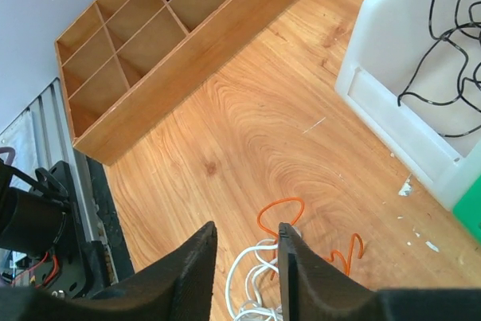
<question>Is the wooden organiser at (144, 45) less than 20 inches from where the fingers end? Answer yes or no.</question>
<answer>yes</answer>
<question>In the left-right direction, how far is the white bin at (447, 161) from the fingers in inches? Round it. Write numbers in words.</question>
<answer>four inches right</answer>
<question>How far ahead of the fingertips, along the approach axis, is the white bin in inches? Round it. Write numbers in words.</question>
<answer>two inches</answer>
